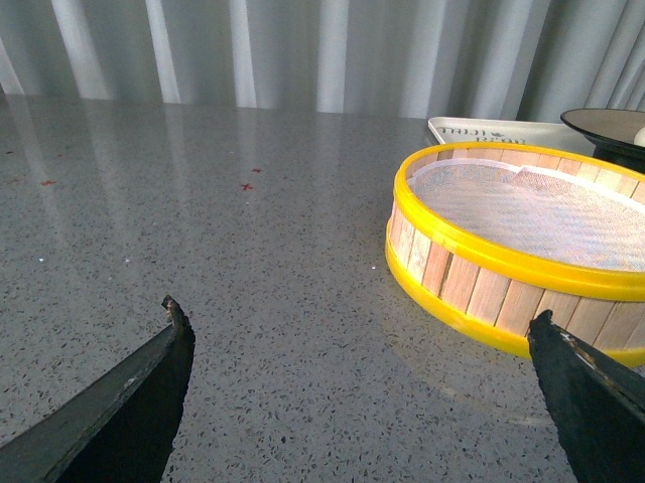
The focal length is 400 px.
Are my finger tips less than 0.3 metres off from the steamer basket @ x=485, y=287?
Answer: Yes
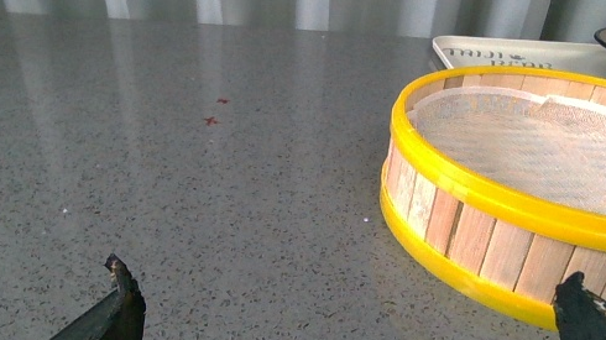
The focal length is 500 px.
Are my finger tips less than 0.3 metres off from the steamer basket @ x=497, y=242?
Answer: Yes
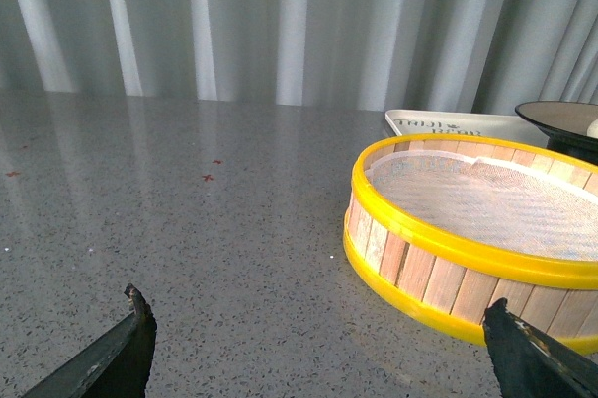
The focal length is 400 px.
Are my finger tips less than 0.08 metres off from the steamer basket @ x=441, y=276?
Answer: No
